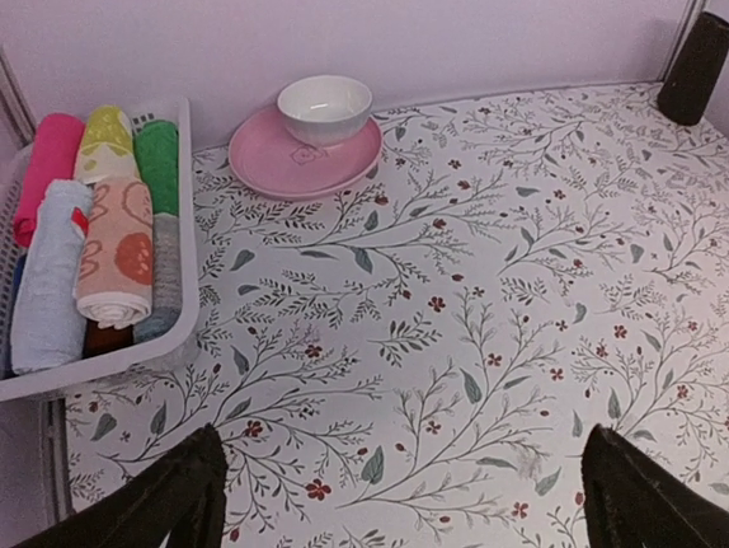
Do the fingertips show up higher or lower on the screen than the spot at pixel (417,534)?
Higher.
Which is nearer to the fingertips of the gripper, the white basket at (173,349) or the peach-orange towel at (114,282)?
The white basket.
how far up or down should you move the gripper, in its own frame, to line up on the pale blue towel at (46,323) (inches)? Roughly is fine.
Down: 3 inches.
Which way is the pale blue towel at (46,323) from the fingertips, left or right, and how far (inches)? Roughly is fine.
Left: 11 inches.
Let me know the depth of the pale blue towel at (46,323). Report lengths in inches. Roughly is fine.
10 inches.
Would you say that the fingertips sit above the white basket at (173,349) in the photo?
No.
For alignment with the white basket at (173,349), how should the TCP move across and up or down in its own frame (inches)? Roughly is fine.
Left: 6 inches / down: 4 inches.
